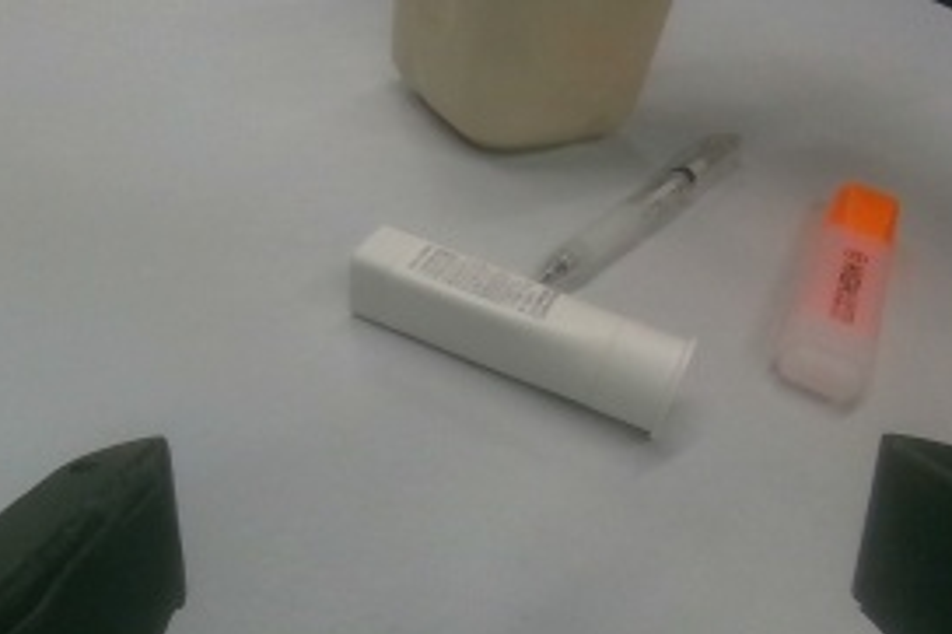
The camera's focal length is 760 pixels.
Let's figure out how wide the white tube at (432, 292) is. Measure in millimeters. Approximately 24 mm
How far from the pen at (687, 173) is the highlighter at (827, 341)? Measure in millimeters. Approximately 99 mm
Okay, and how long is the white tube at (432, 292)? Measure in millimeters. Approximately 87 mm
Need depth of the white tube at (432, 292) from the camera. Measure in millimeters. Approximately 192 mm
